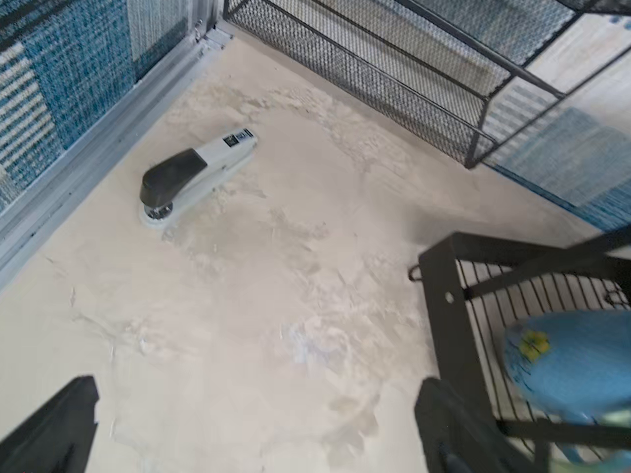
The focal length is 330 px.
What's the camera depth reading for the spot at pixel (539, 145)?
About 0.523 m
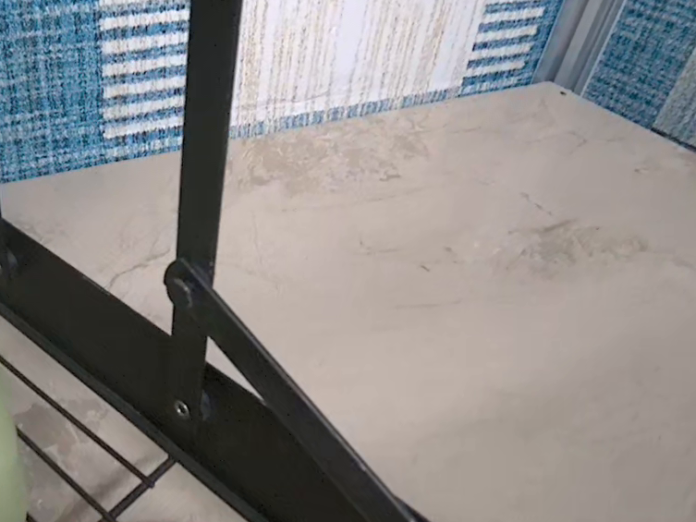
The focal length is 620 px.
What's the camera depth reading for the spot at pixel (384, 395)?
About 0.276 m
